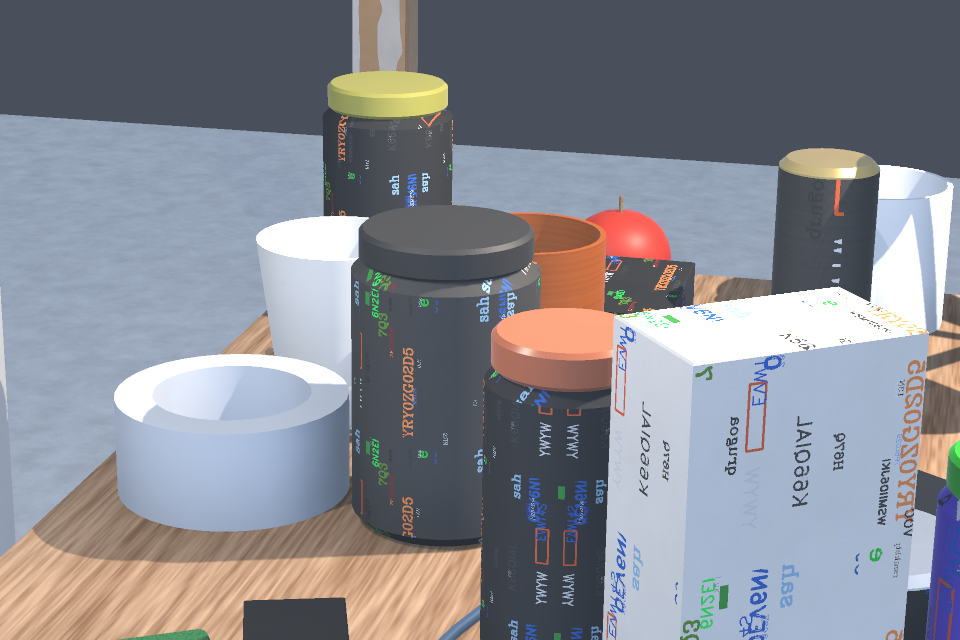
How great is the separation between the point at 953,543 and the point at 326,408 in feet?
1.102

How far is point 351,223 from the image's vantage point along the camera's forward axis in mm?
1127

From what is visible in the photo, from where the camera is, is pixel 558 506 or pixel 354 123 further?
pixel 354 123

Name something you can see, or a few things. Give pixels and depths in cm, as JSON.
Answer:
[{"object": "jar", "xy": [429, 362], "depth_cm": 92.1}]

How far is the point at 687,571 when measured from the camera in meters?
0.701

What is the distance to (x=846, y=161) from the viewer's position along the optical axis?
43.38 inches

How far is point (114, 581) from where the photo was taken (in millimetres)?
914

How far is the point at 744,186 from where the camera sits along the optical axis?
5.349 m

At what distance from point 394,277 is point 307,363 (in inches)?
5.49

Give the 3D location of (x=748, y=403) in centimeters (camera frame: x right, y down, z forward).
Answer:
(8.9, 2.8, 69.1)

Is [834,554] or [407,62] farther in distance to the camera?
[407,62]

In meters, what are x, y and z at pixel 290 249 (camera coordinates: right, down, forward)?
(-0.101, -0.038, 1.118)

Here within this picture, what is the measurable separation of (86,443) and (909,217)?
8.422ft

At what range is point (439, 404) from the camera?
92.6 cm

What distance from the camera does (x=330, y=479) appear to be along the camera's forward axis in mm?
989

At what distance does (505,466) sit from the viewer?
2.576 feet

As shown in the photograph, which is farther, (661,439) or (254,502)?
(254,502)

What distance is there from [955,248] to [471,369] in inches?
159.97
